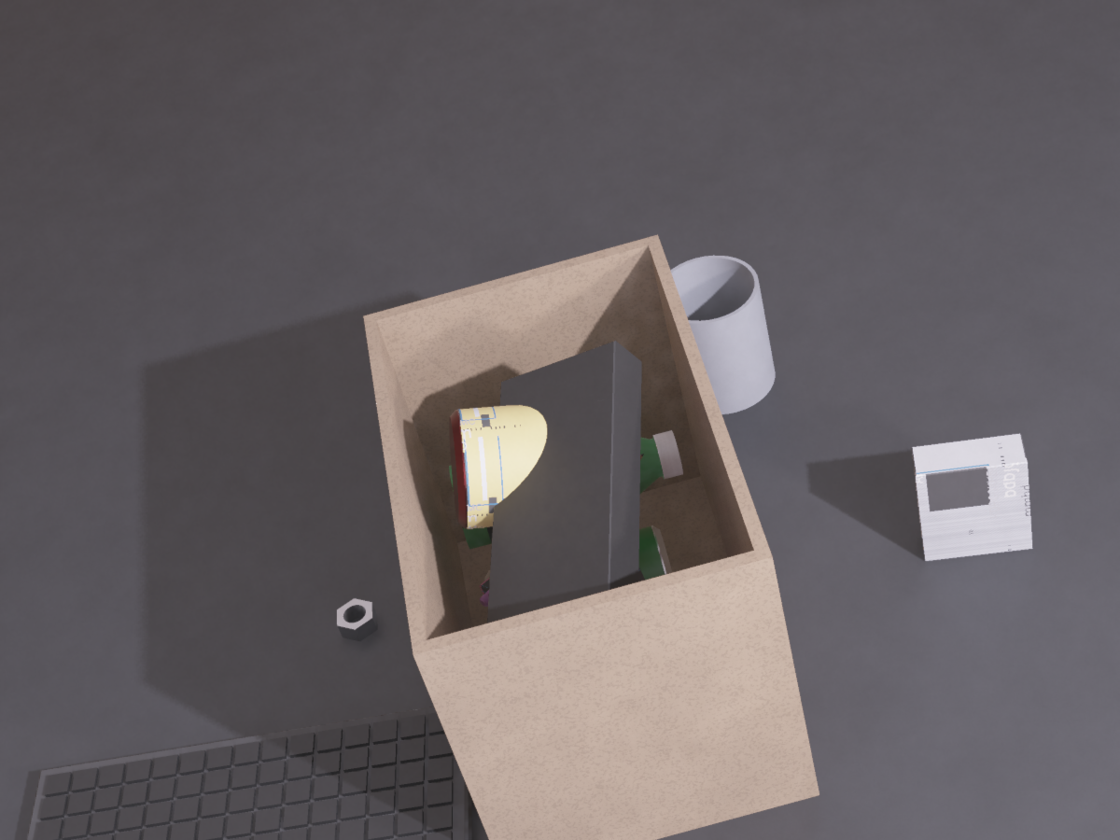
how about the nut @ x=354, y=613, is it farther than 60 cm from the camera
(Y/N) Y.
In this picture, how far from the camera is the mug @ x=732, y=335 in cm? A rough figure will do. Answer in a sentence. Seen from the camera, the mug @ x=732, y=335 lies at a depth of 137 cm.
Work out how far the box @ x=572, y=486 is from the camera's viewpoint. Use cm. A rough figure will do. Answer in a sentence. The z-distance from the camera to the box @ x=572, y=486 is 111 cm.
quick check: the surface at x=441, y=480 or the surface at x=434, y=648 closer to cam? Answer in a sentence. Of the surface at x=441, y=480 and the surface at x=434, y=648, the lower depth value goes to the surface at x=434, y=648.
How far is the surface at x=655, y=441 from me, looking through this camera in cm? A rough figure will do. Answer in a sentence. Measured from the camera, the surface at x=655, y=441 is 124 cm away.
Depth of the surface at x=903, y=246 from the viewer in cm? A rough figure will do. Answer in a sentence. In camera coordinates, the surface at x=903, y=246 has a depth of 152 cm.
